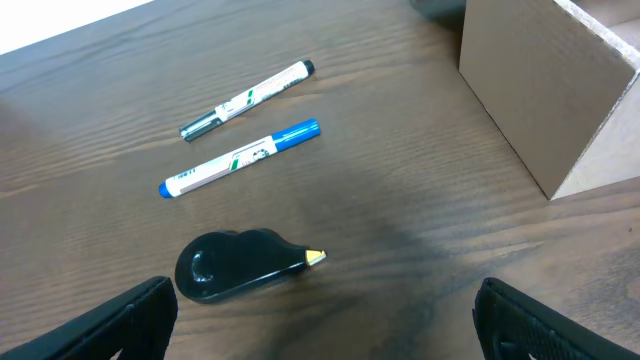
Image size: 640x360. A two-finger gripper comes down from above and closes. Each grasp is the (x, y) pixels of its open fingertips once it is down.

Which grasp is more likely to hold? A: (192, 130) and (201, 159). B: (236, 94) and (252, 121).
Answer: B

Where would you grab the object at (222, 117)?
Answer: [[240, 88], [254, 125]]

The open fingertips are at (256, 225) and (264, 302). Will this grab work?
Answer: Yes

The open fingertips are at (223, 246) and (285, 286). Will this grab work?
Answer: No

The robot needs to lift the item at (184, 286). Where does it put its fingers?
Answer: [[248, 223], [259, 308]]

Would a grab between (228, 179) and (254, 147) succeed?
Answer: No

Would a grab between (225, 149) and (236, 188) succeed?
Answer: Yes

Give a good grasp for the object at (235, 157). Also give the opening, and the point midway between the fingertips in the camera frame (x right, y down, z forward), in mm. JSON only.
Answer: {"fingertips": [[238, 144], [260, 176]], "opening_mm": 45, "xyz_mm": [-61, -18, 268]}

